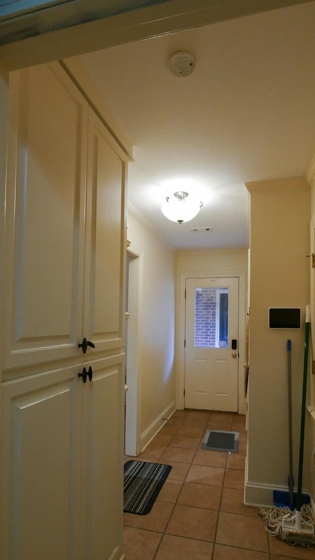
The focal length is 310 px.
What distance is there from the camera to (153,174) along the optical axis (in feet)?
7.70

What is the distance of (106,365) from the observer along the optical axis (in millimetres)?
1500

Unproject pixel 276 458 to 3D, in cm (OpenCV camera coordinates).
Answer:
(88, 132, 215)

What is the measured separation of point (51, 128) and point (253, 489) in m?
2.52

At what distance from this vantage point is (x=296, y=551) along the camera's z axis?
5.49 feet

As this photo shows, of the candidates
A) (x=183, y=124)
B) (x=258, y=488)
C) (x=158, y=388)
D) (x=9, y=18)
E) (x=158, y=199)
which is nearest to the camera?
(x=9, y=18)

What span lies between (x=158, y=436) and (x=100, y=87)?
3.32 metres

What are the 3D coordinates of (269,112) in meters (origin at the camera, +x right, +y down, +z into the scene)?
(0.57, -0.84, 1.66)

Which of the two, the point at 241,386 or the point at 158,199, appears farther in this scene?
the point at 241,386

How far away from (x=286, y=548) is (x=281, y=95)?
8.18 feet

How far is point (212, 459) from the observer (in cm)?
285

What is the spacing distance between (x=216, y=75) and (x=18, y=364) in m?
1.40

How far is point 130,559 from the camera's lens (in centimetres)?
161

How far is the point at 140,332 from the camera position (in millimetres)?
3184

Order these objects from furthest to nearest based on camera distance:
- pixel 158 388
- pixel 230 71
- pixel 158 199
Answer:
pixel 158 388, pixel 158 199, pixel 230 71

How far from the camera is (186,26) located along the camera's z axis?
2.28ft

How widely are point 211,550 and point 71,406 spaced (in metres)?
1.38

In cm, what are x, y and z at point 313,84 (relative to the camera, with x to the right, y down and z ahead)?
(70, -87, 147)

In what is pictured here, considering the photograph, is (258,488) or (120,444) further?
(258,488)

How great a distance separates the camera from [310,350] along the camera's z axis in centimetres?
214

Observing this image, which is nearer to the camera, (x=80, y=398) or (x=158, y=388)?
(x=80, y=398)

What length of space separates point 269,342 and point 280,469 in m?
0.94

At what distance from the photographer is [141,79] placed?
58.4 inches
